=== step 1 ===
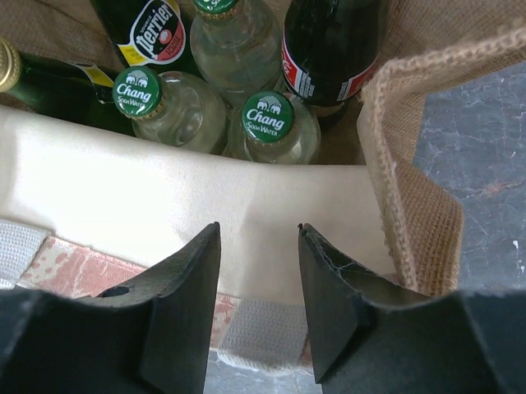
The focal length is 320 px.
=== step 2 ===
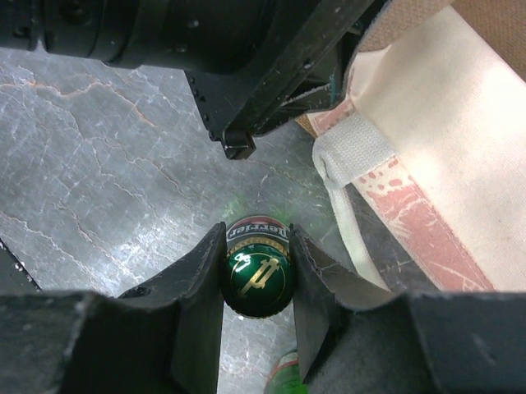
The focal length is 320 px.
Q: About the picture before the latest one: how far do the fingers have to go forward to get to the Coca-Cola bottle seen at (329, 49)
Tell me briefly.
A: 7.3cm forward.
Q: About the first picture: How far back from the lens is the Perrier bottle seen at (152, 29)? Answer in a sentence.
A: It's roughly 20.3cm from the lens.
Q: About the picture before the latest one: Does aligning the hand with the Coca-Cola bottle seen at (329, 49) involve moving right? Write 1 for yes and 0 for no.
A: 1
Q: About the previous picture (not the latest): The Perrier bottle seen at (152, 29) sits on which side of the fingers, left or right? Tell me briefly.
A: The Perrier bottle seen at (152, 29)? left.
